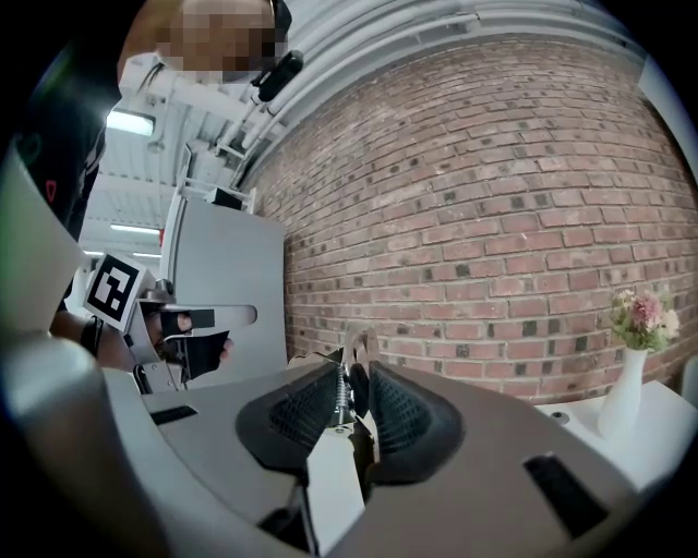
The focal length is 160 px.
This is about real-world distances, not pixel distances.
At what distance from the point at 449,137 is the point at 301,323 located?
1087mm

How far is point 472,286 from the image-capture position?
1.373 ft

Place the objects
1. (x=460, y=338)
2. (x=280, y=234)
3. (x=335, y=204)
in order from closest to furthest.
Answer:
1. (x=460, y=338)
2. (x=335, y=204)
3. (x=280, y=234)

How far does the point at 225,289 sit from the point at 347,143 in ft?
3.10

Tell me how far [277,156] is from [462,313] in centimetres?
182.4

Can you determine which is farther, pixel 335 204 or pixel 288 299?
pixel 288 299

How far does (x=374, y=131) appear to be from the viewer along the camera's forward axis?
642mm

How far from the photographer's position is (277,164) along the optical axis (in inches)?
48.35

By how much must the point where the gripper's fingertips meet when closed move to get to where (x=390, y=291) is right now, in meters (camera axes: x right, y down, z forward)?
(0.146, -0.009, 0.467)

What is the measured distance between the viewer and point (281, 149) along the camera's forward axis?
1.22 meters

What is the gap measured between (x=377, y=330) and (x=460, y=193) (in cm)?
55.6

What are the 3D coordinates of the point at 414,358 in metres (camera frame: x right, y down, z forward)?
(0.213, 0.267, 0.507)

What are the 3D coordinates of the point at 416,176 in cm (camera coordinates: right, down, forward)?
(23.7, -38.1, 52.8)

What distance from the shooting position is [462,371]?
1.351ft

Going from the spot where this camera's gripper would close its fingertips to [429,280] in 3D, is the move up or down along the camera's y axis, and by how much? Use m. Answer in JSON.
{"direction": "up", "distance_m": 0.048}

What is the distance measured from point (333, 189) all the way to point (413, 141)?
436mm

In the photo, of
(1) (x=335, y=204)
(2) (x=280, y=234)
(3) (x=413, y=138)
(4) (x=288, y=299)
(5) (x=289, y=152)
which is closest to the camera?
(3) (x=413, y=138)

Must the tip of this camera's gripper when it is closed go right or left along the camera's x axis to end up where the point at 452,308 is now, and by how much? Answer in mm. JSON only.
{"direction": "right", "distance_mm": 310}

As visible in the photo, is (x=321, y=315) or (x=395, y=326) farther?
(x=321, y=315)

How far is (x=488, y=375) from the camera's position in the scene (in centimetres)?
36.5

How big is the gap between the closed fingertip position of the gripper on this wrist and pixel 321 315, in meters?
0.70

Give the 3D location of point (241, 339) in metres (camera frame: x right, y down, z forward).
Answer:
(-0.503, 0.276, 0.646)

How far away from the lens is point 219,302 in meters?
0.59

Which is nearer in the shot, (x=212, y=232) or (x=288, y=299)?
(x=212, y=232)

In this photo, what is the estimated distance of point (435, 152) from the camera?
481mm

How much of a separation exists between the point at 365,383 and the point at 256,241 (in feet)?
2.78

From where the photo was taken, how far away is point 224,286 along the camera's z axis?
607 mm
